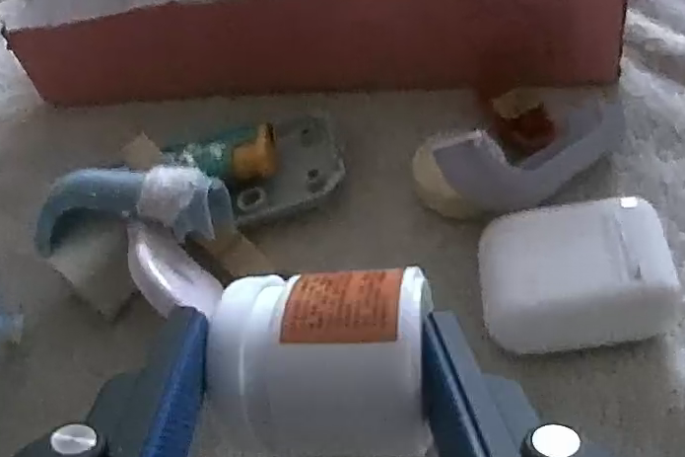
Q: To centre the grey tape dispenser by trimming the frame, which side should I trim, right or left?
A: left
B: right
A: A: left
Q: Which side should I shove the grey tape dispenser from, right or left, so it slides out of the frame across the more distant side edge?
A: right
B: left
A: A: right
